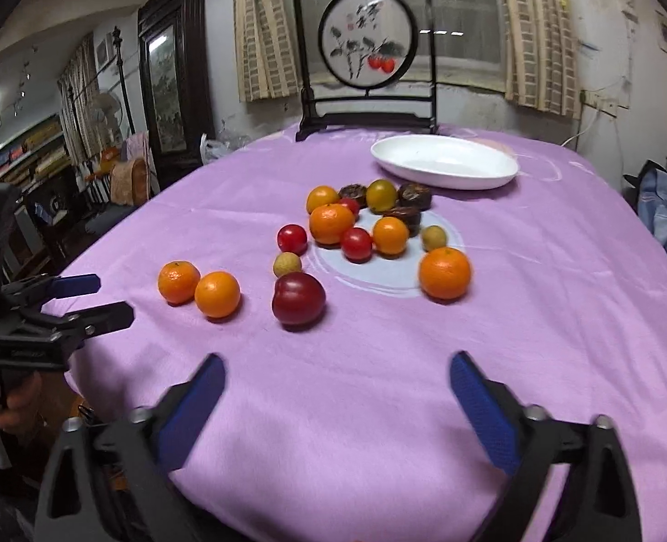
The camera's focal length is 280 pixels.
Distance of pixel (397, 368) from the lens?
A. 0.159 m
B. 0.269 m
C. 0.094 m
A
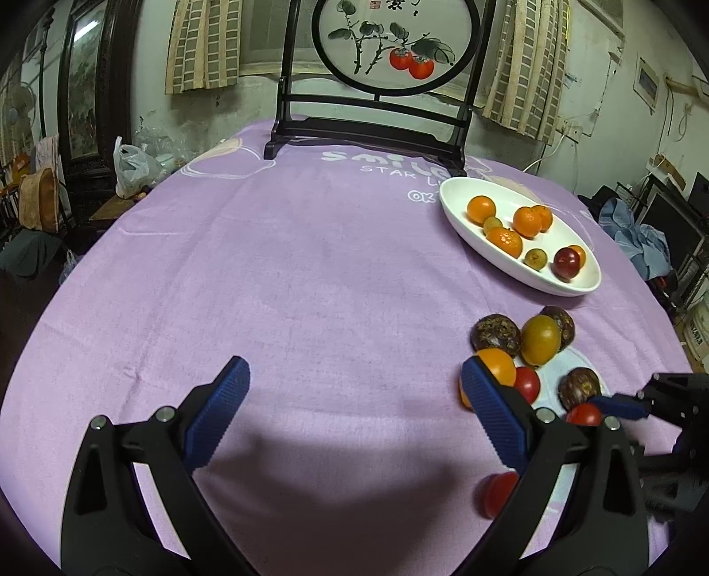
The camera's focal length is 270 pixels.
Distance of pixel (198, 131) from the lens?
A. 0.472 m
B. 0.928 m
B
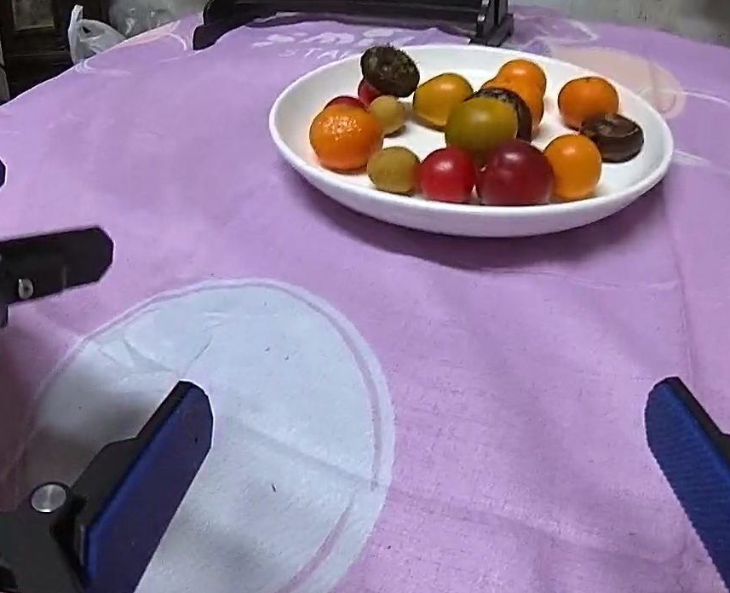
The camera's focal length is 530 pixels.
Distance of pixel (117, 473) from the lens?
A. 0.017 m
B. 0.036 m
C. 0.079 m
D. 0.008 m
C
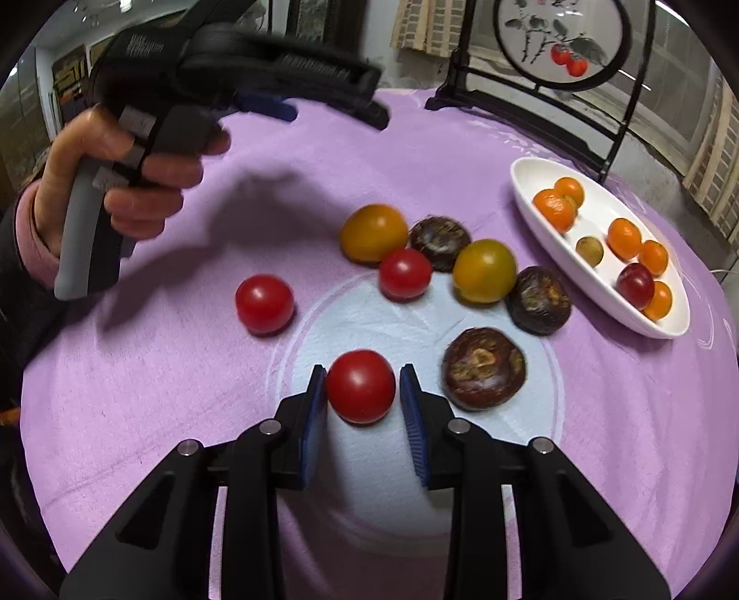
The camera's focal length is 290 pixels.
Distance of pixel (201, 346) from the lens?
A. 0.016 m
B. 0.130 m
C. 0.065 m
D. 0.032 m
B
